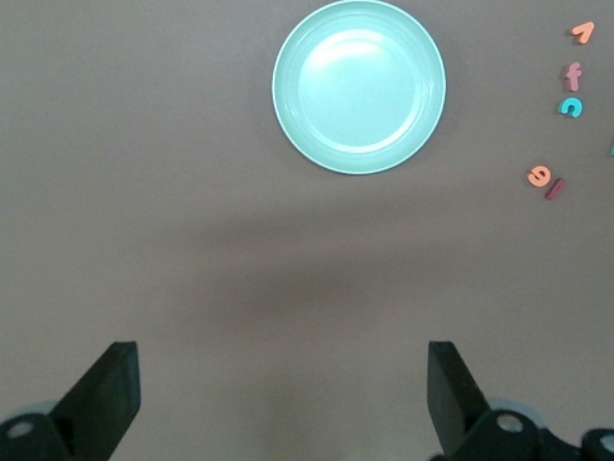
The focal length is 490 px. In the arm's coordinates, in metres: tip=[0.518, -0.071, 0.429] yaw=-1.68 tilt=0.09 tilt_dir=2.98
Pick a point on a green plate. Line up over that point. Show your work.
Green plate: at (358, 73)
Going straight down, the gripper lands at: (308, 158)
Error right in the picture ≈ 0.060 m
Error up in the picture ≈ 0.095 m
Picture right, in the arm's axes = (cos(yaw), sin(yaw)) = (cos(-1.68), sin(-1.68)) = (-0.109, -0.994)
Picture up, in the arm's axes = (-sin(yaw), cos(yaw)) = (0.994, -0.109)
Move = error right · picture right + error up · picture up = 0.060 · (-0.109, -0.994) + 0.095 · (0.994, -0.109) = (0.088, -0.070) m
Goal = tip + move = (0.518, -0.071) + (0.088, -0.070) = (0.606, -0.141) m
Distance to move = √(0.088² + (-0.070)²) = 0.112 m
Lined up to begin with (within 0.02 m)? 0.112 ≥ 0.02, so no
